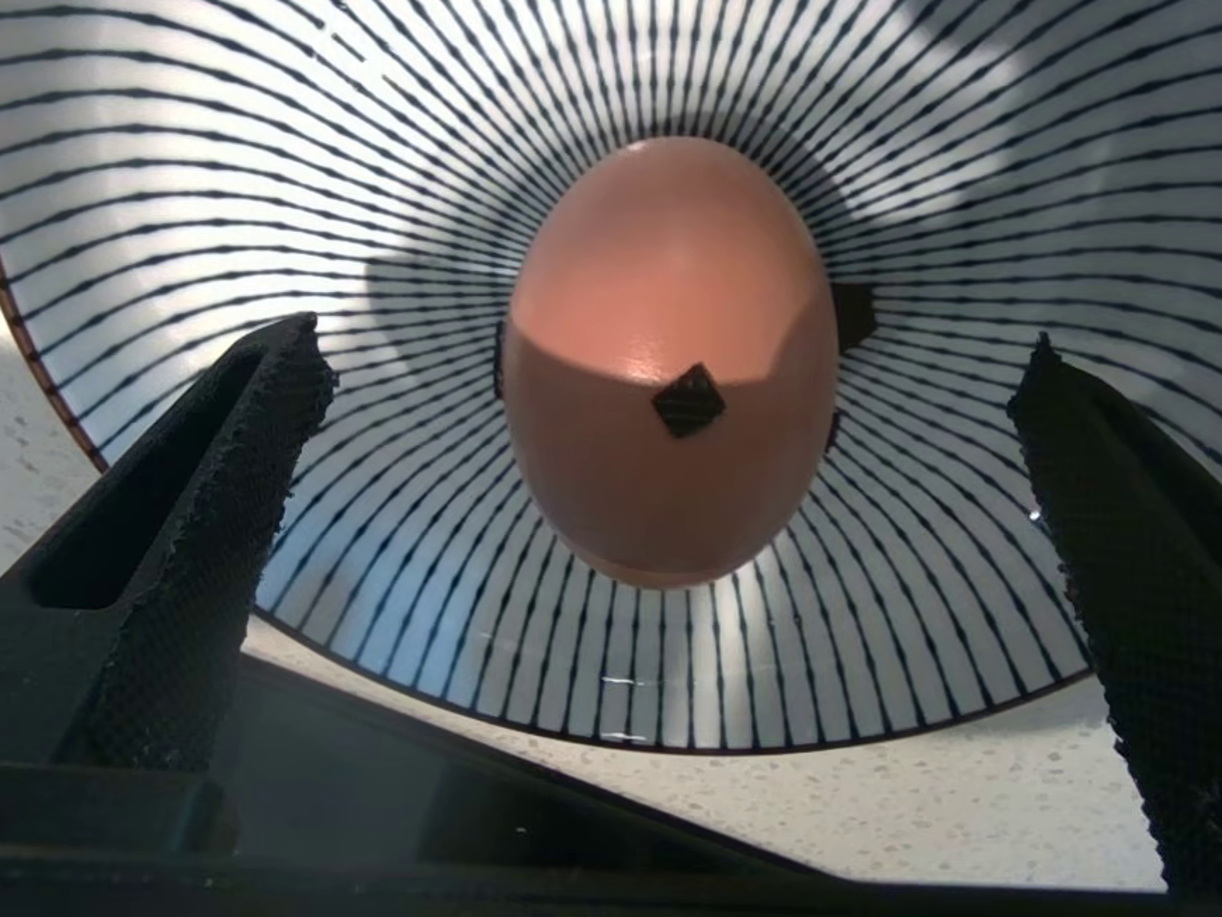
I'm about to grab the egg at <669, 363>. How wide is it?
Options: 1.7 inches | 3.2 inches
1.7 inches

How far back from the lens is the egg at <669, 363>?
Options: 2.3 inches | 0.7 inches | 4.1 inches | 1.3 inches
4.1 inches

